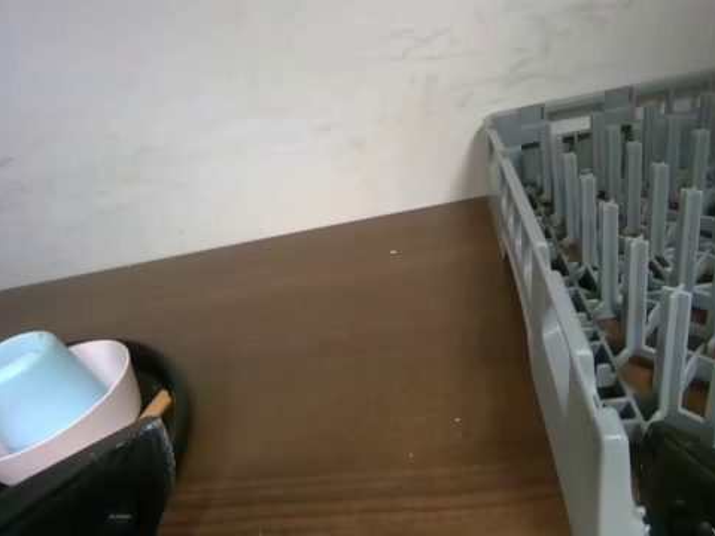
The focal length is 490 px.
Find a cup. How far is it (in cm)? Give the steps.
Position in the image: (33, 387)
Edges: (2, 343), (63, 429)
Size in the image = √((63 − 2)² + (429 − 343)²) = 105 px
True size ≈ 7.3 cm
Depth = focal length × true size ÷ size in the image = 490 × 7.3 ÷ 105 = 34.1 cm
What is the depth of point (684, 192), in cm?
34.5
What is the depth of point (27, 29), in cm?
53.6
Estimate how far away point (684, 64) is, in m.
0.528
